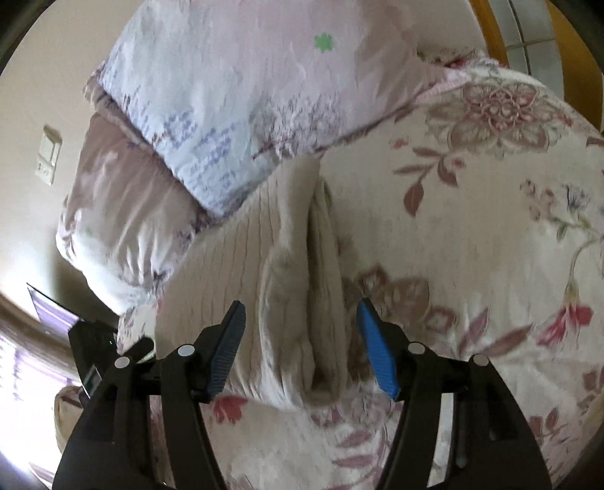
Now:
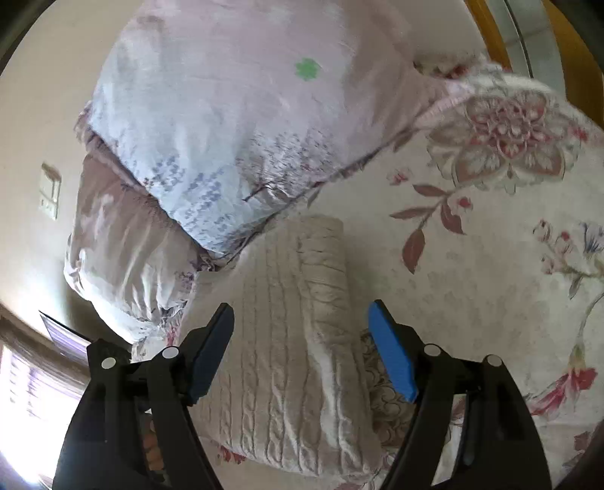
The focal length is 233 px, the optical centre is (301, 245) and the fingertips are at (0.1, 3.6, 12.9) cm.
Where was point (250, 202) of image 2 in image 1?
[257, 160]
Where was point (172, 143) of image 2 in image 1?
[188, 100]
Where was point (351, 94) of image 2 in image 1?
[361, 67]
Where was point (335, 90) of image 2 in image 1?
[348, 62]
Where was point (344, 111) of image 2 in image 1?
[354, 81]
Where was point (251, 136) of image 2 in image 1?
[267, 97]
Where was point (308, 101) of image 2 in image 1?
[322, 70]
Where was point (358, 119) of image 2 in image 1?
[365, 90]
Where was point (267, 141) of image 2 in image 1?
[281, 102]
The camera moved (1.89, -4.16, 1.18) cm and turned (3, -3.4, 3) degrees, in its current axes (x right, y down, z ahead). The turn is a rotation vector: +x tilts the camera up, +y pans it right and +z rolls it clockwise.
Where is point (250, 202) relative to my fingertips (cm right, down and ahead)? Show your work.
Same point in image 1: (257, 160)
Lens distortion: too large to triangulate
Estimated depth ≈ 29.8 cm
Right of the camera ≈ -6.7 cm
Down from the camera ≈ -5.7 cm
Offset = (right, down, depth) − fingertips = (-6.7, -5.7, 29.8) − (0.1, 3.6, 12.9) = (-6.8, -9.3, 16.9) cm
Would the fingertips close on that exact spot? no
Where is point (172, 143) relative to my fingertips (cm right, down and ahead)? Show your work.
Same point in image 1: (188, 100)
Lens distortion: too large to triangulate
Estimated depth ≈ 23.5 cm
Right of the camera ≈ -15.8 cm
Down from the camera ≈ -12.5 cm
Offset = (right, down, depth) − fingertips = (-15.8, -12.5, 23.5) − (0.1, 3.6, 12.9) = (-15.9, -16.1, 10.6) cm
Would the fingertips close on that exact spot? no
